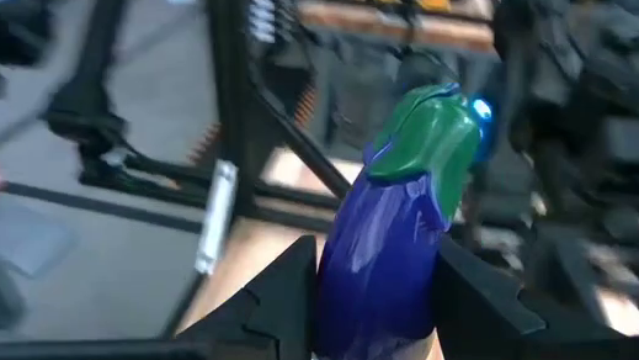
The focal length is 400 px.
[request] Checking: how far is the point at (76, 348) from my camera right now? Answer in cm. Answer in JSON.
[reply] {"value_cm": 3.5}
[request] What is the true 3D distance from the point at (591, 54) to the point at (76, 348)? Answer in cm. Answer in JSON.
[reply] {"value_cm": 35.2}
[request] checking depth order, the point at (400, 237) or the point at (398, 26) nearer the camera? Answer in JSON.
[reply] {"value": "point at (400, 237)"}
[request] The point at (541, 243) from the point at (569, 291), distance? Answer in cm. Answer in JSON.
[reply] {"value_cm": 3.4}
[request] Can you tell me which is farther away, the point at (541, 243) or the point at (464, 253)? Answer in JSON.
[reply] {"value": "point at (541, 243)"}
[request] What's the depth of the point at (591, 54) in this frame? Answer in cm. Answer in JSON.
[reply] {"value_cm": 28.6}
[request] distance camera the point at (569, 291)
Answer in cm. Answer in JSON.
[reply] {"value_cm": 23.1}
